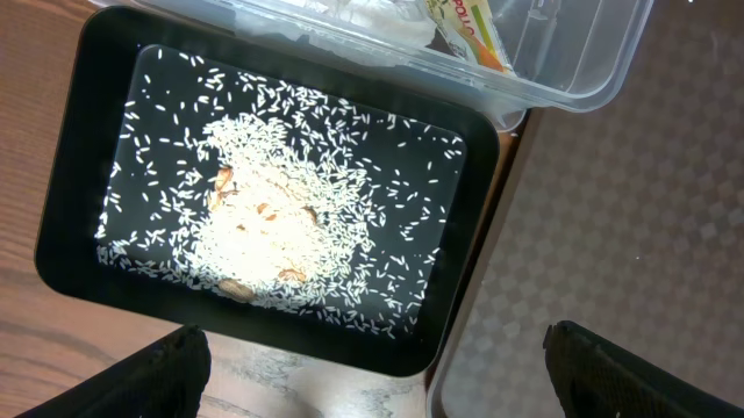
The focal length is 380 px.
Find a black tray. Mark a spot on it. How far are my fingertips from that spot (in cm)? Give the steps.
Where the fingertips would meet: at (370, 343), depth ≈ 9.5 cm
Black tray: at (122, 29), depth ≈ 24.3 cm
Forward = object depth − fingertip depth = 24.3 − 9.5 = 14.8 cm
Right of the fingertips ≈ -16.3 cm
Down from the fingertips ≈ -15.1 cm
Distance = √(forward² + right² + down²) = √(14.8² + (-16.3)² + (-15.1)²) = 26.7 cm
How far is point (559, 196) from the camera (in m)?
0.29
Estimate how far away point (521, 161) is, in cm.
28.7
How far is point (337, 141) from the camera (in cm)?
27.9
